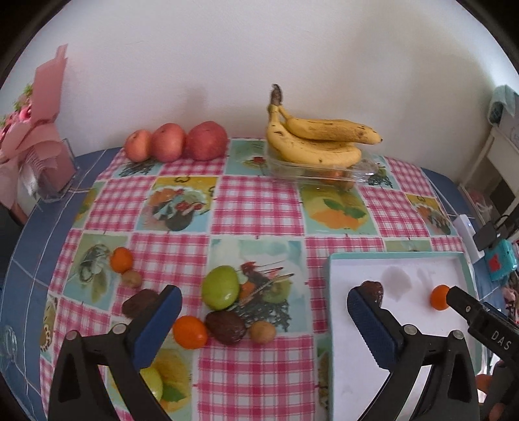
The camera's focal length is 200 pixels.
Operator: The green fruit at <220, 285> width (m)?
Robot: 0.039
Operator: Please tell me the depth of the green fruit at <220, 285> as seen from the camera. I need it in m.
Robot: 0.189
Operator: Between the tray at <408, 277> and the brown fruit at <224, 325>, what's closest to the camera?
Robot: brown fruit
